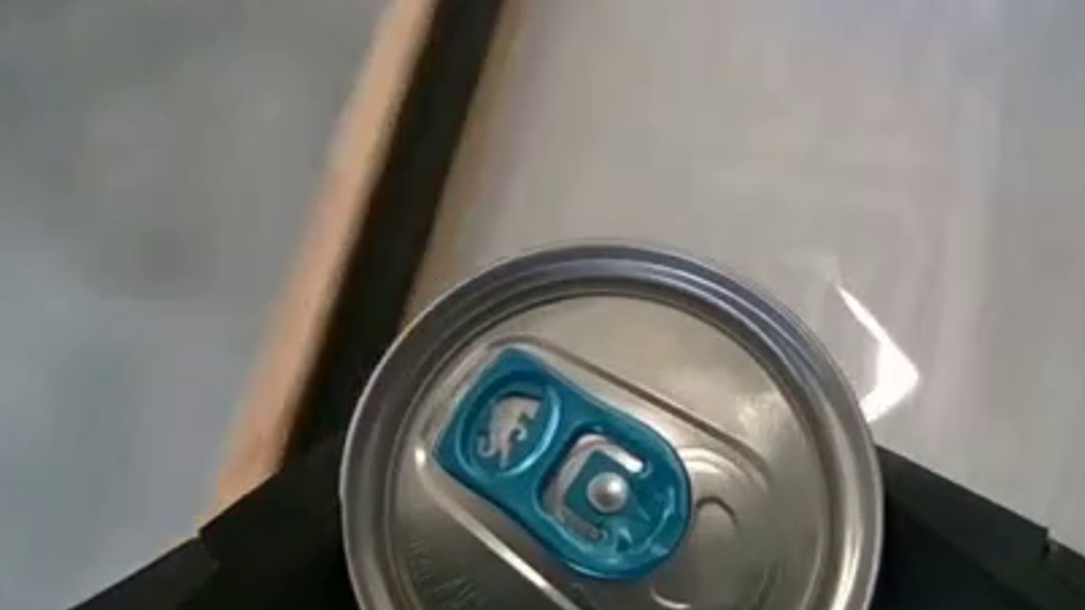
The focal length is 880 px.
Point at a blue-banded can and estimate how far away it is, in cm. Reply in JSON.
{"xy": [614, 476], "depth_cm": 8.1}
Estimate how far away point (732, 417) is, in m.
0.083
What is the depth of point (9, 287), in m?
1.218
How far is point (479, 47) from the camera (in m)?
0.299
